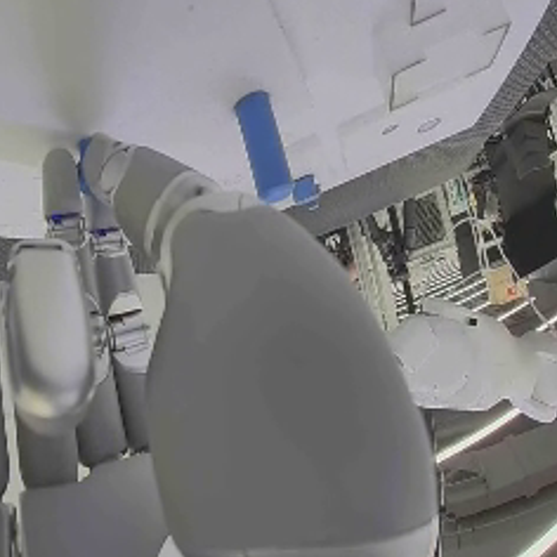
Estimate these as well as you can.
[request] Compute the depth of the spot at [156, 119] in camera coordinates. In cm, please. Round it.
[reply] 12 cm.
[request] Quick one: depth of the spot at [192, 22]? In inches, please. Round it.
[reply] 3 in.
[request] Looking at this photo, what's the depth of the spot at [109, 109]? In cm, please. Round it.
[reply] 10 cm.
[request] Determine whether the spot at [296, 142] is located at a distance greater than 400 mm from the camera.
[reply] Nope.
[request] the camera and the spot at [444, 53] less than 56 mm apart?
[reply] Nope.
